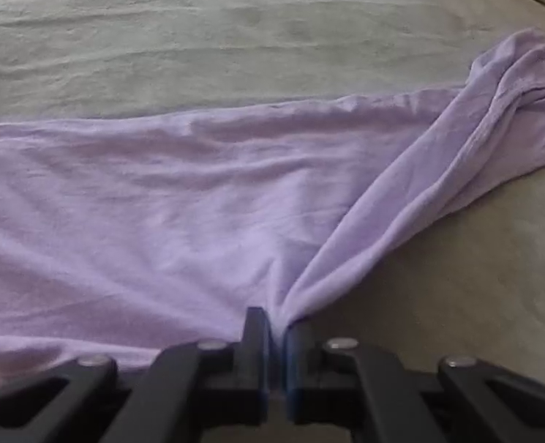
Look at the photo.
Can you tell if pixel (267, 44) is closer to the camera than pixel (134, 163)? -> No
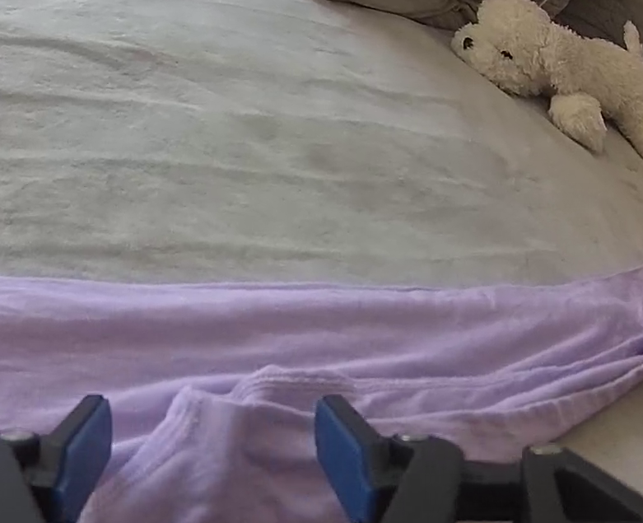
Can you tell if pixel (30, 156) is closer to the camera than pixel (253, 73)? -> Yes
